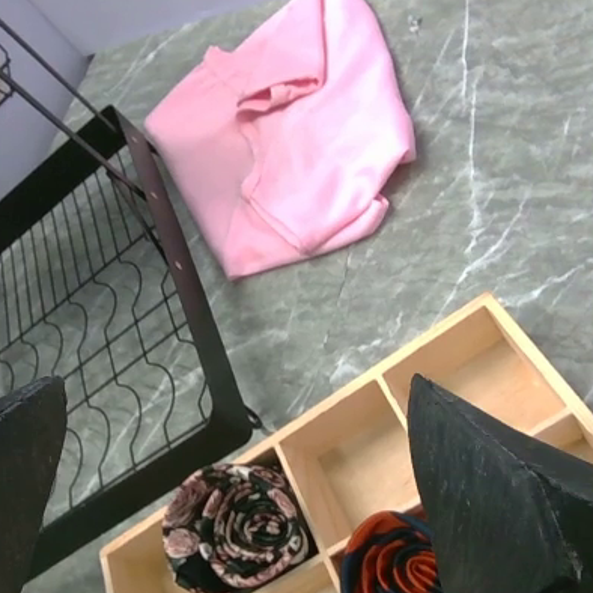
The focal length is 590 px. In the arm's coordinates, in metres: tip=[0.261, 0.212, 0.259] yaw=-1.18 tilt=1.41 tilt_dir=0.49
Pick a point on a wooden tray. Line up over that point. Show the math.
Wooden tray: pixel (343, 452)
Where the gripper would land: (488, 534)
Offset right in the picture ≈ -0.082 m
Offset up in the picture ≈ 0.060 m
Picture right, in the arm's axes = (cos(yaw), sin(yaw)) = (cos(-1.18), sin(-1.18)) = (0.381, -0.925)
Picture up, in the arm's axes = (-sin(yaw), cos(yaw)) = (0.925, 0.381)
Move = offset right × picture right + offset up × picture up = -0.082 × (0.381, -0.925) + 0.060 × (0.925, 0.381) = (0.024, 0.099) m
Target = tip + move = (0.261, 0.212) + (0.024, 0.099) = (0.285, 0.311) m
Distance to move = √(0.024² + 0.099²) = 0.102 m
Lined up before the move (within 0.02 m)? 0.102 ≥ 0.02, so no
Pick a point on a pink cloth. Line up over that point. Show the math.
Pink cloth: pixel (280, 139)
Where the gripper would land: (488, 534)
Offset right in the picture ≈ -0.109 m
Offset up in the picture ≈ 0.338 m
Picture right, in the arm's axes = (cos(yaw), sin(yaw)) = (cos(-1.18), sin(-1.18)) = (0.381, -0.925)
Picture up, in the arm's axes = (-sin(yaw), cos(yaw)) = (0.925, 0.381)
Move = offset right × picture right + offset up × picture up = -0.109 × (0.381, -0.925) + 0.338 × (0.925, 0.381) = (0.271, 0.230) m
Target = tip + move = (0.261, 0.212) + (0.271, 0.230) = (0.532, 0.442) m
Distance to move = √(0.271² + 0.230²) = 0.355 m
Lined up before the move (within 0.02 m)? 0.355 ≥ 0.02, so no
